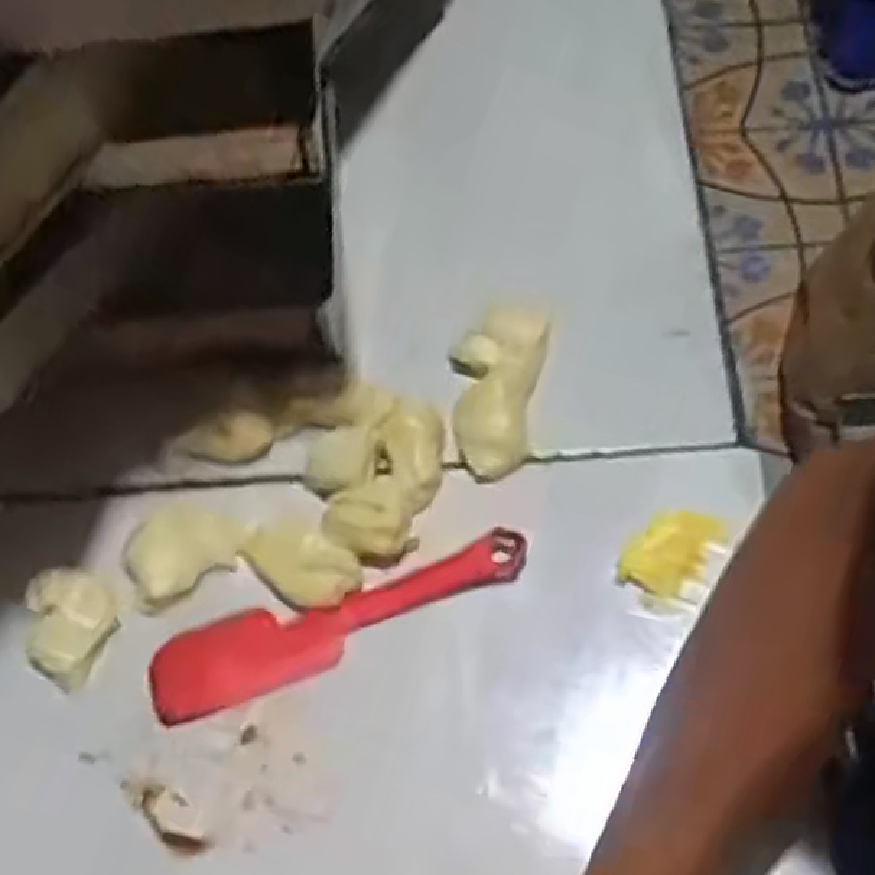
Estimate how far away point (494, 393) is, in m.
0.578
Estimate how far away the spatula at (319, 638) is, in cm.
54.5
